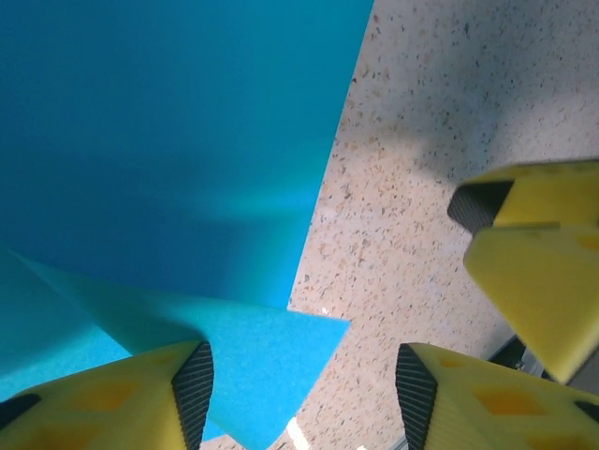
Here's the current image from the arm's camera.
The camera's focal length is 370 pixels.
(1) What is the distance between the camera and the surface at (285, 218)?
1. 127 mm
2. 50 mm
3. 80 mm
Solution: 1
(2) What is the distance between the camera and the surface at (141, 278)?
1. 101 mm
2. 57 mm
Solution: 1
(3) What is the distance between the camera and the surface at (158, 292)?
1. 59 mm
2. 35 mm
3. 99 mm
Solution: 3
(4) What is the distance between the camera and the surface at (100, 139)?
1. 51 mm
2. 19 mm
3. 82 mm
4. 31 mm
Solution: 3
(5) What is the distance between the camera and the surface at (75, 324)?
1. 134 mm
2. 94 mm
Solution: 2
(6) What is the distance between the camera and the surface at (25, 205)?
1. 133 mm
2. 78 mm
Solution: 2
